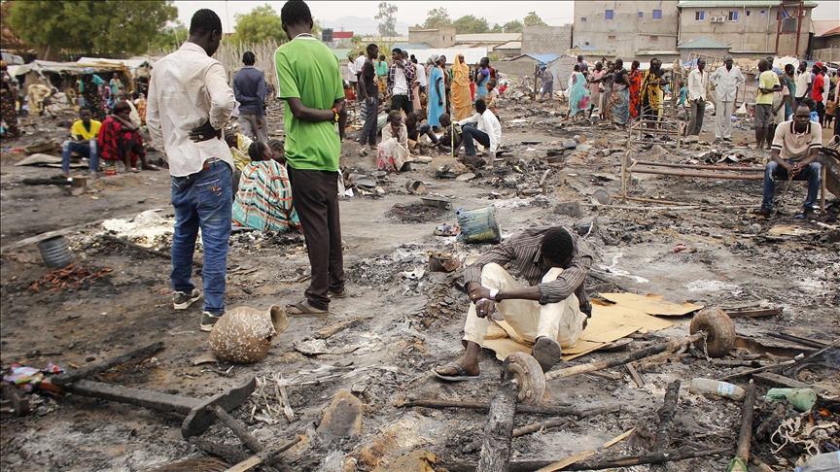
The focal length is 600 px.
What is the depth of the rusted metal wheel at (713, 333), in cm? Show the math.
Opposite edges: (712, 307), (712, 357)
True span: about 32.5 cm
Span in pixels = 357 - 307 = 50 px
Distance from the camera = focal length * true span / span in pixels = 600 * 32.5 / 50 = 390.0 cm
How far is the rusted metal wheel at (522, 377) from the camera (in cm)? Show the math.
Opposite edges: (523, 352), (523, 404)
True span: about 27.8 cm
Span in pixels = 404 - 352 = 52 px
Distance from the camera = focal length * true span / span in pixels = 600 * 27.8 / 52 = 320.8 cm
